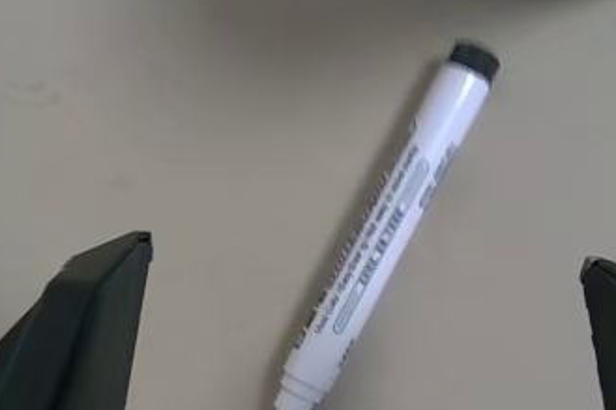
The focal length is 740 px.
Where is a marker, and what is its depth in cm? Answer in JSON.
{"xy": [455, 98], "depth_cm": 18.6}
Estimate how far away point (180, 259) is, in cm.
20.3
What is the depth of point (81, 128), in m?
0.21
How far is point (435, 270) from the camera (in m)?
0.19
